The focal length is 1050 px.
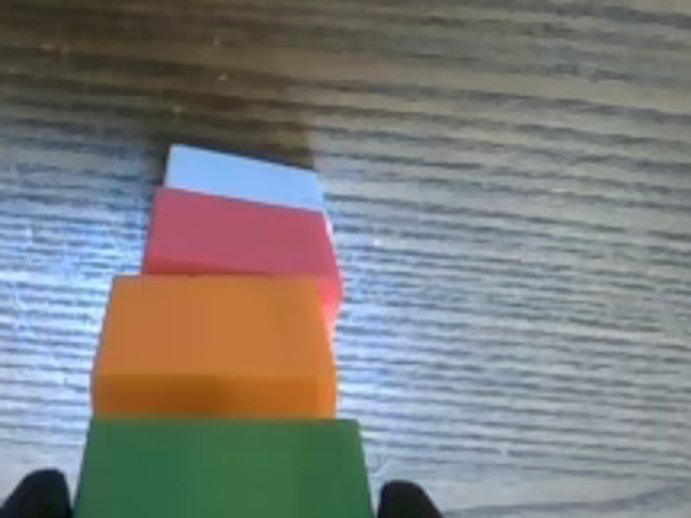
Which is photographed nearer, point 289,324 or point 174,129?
point 289,324

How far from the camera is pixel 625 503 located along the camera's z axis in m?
0.218

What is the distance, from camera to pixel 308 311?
0.126m

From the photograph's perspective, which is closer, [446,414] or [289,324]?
[289,324]

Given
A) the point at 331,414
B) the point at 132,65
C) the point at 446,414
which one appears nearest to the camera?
the point at 331,414

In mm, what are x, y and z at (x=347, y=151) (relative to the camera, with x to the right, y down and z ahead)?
(0, -19, 183)

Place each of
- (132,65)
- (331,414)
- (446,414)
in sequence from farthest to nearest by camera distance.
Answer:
1. (446,414)
2. (132,65)
3. (331,414)

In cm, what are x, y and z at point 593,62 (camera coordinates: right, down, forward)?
(4.1, -3.3, 18.3)

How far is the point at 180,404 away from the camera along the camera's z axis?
0.111m

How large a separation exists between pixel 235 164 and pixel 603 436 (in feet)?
0.300

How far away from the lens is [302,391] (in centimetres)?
11.4

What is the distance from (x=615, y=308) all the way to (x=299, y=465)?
0.386ft

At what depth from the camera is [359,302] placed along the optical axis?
0.195 meters

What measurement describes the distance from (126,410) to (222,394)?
0.034 feet

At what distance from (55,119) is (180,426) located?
0.302ft

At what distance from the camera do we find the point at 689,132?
190 millimetres

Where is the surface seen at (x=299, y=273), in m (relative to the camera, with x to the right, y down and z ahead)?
(-0.007, 0.002, 0.143)

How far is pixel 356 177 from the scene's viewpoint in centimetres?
18.5

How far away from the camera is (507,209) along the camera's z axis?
0.627 ft

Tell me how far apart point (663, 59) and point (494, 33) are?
0.097 ft

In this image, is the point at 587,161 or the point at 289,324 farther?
the point at 587,161

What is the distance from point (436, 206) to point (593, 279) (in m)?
0.033

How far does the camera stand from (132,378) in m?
0.111
